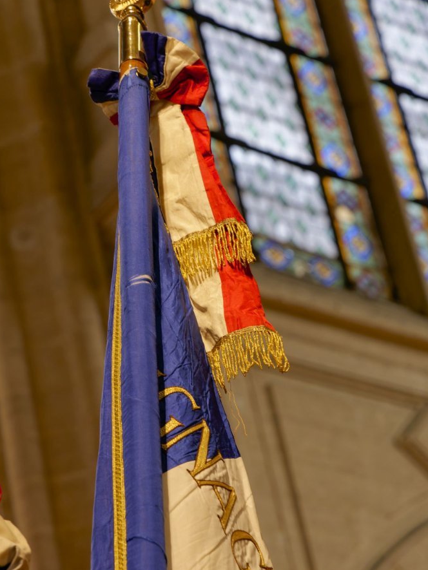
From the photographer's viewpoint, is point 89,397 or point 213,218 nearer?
point 213,218

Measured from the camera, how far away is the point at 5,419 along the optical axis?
401 inches

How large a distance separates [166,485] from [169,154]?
1444 mm

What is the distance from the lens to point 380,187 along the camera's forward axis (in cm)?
1395

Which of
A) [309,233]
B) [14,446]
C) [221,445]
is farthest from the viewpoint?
[309,233]

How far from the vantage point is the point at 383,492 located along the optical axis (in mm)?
11538

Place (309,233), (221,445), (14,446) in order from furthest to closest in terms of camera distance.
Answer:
(309,233), (14,446), (221,445)

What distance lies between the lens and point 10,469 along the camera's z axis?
10.0 metres

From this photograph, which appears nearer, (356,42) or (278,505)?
(278,505)

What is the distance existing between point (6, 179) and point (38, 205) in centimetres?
25

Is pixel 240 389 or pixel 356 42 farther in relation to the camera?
pixel 356 42

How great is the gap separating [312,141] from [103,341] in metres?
3.76

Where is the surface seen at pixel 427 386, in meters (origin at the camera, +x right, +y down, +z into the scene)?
(0.97, 0.46, 12.31)

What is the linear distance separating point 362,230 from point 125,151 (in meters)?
7.73

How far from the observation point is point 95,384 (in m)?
10.4

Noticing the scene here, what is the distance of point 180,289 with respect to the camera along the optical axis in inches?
237

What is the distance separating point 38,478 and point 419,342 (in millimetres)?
2974

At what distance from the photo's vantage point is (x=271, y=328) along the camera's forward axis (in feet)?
20.4

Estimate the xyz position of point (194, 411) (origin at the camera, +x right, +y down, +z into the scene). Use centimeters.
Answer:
(-4, 26, 565)

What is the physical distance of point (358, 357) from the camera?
12108mm

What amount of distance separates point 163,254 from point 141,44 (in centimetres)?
77

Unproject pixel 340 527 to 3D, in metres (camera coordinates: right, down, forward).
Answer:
(0.52, 1.00, 11.13)

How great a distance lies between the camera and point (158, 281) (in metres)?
6.01
